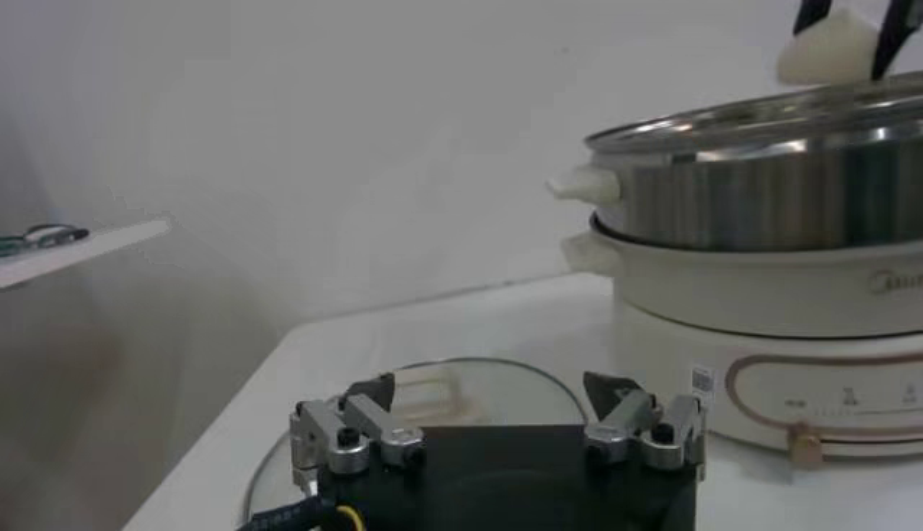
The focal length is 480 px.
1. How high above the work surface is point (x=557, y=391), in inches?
About 0.0 inches
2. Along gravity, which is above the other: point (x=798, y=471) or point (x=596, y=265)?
Point (x=596, y=265)
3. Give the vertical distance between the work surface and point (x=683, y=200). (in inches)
About 7.1 inches
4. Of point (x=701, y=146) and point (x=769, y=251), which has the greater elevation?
Point (x=701, y=146)
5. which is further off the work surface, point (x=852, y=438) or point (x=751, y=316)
Point (x=751, y=316)
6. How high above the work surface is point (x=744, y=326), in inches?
About 3.8 inches
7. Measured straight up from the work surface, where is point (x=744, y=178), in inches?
About 7.5 inches
